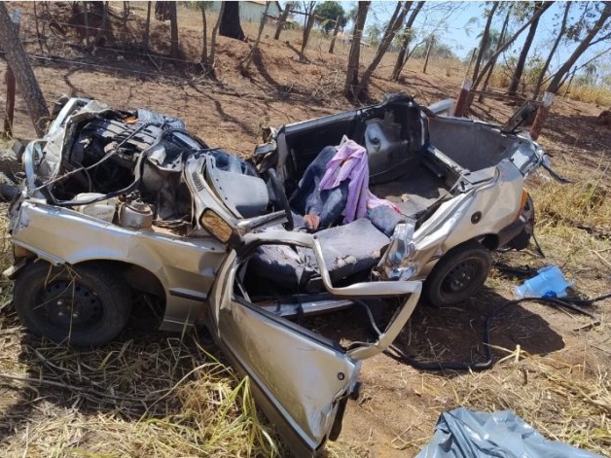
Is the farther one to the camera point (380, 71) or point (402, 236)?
point (380, 71)

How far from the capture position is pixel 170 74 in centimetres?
1177

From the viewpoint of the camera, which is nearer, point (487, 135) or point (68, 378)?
point (68, 378)

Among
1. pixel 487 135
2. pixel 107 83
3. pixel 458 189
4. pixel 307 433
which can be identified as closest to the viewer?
pixel 307 433

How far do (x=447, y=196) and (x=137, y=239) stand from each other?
232cm

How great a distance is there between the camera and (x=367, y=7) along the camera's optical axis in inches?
427

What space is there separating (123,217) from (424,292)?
247 cm

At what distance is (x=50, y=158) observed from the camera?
3.73 metres

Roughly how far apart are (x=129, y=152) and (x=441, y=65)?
719 inches

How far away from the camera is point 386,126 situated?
17.3 feet

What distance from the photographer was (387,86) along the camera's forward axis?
44.2 feet

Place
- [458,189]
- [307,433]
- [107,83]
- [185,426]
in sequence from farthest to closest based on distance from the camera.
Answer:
[107,83] → [458,189] → [185,426] → [307,433]

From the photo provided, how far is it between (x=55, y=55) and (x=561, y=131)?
12055 millimetres

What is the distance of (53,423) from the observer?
115 inches

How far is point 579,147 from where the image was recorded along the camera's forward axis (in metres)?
12.1

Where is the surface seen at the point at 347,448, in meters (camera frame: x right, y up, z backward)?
(0.24, -1.26, -3.02)

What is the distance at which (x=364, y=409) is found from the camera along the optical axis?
338cm

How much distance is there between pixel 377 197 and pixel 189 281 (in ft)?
6.89

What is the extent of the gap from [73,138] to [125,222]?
108cm

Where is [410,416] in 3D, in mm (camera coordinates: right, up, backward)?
(675, -1210, -3372)

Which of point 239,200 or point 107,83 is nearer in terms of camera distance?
point 239,200

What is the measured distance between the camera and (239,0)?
14.6m

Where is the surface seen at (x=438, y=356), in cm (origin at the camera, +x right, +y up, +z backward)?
(101, -97, -396)
